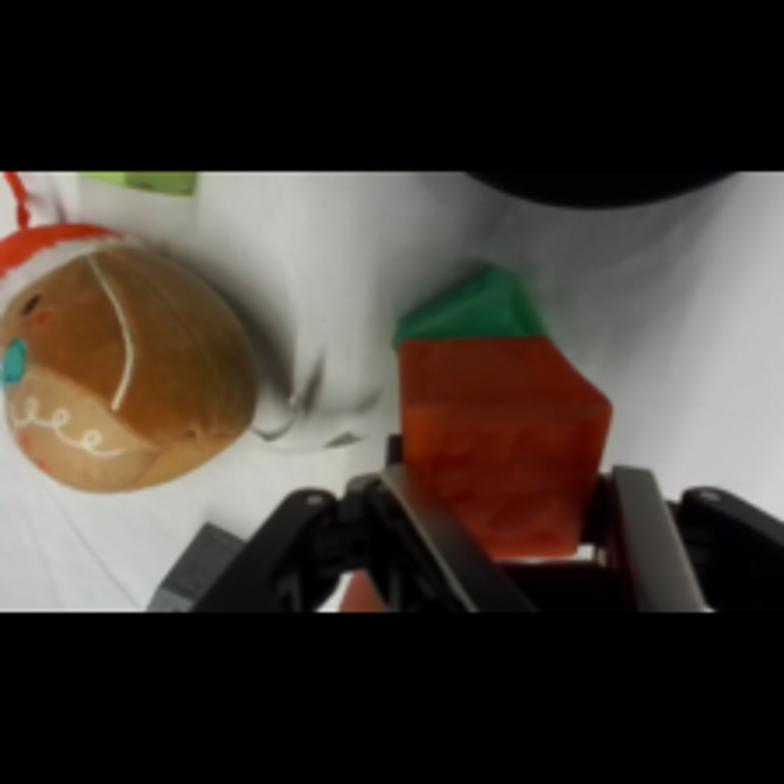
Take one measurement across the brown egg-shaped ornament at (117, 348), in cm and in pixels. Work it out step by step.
Real span ≈ 8.7 cm
Endpoints: (87, 257), (161, 480)
Apparent span = √((161 - 87)² + (480 - 257)²) = 235 px
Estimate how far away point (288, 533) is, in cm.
9.3
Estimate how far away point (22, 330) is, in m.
0.146
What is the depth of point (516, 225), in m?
0.194
